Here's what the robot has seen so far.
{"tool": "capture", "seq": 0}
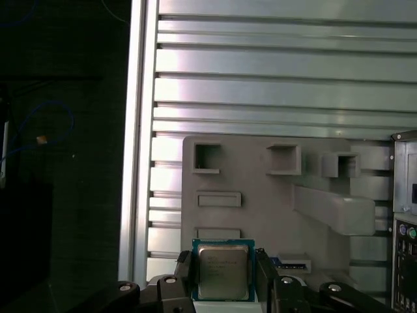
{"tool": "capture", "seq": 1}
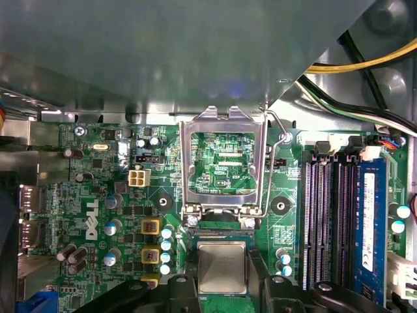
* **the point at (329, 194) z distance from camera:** 16 cm.
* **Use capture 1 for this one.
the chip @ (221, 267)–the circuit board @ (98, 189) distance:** 9 cm.
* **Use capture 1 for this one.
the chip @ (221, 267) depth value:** 16 cm.
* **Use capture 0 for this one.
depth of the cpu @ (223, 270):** 15 cm.
